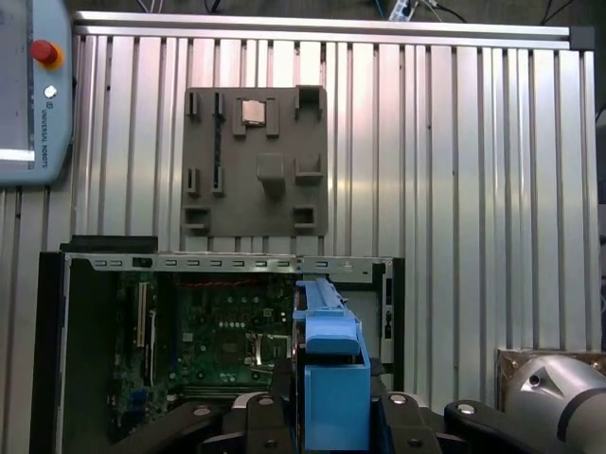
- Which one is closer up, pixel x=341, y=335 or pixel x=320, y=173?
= pixel x=341, y=335
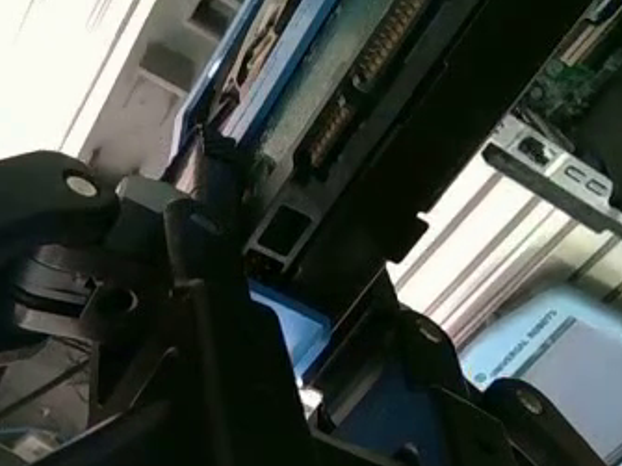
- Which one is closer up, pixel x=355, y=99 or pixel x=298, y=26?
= pixel x=355, y=99
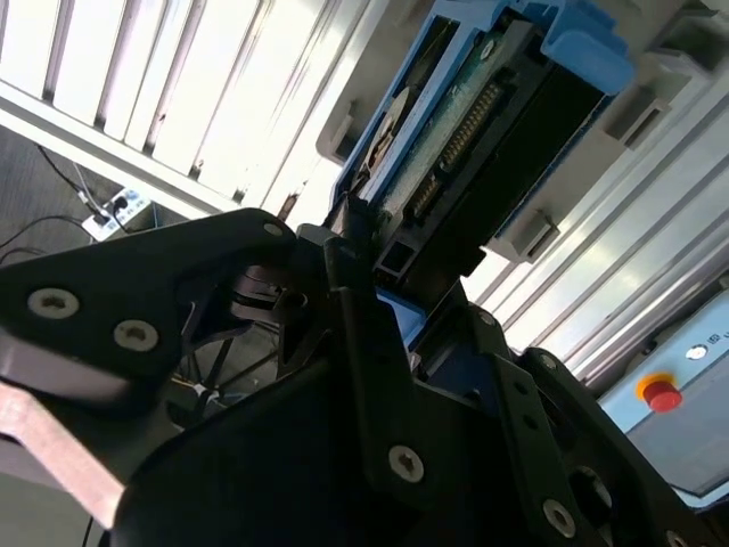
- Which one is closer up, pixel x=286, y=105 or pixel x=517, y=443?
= pixel x=517, y=443
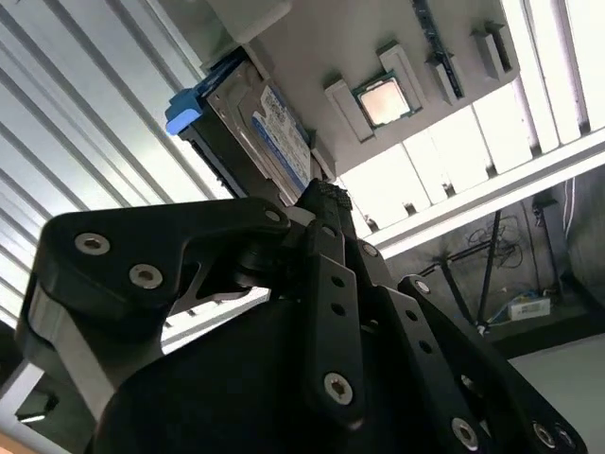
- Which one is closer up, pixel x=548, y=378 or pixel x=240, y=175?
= pixel x=240, y=175
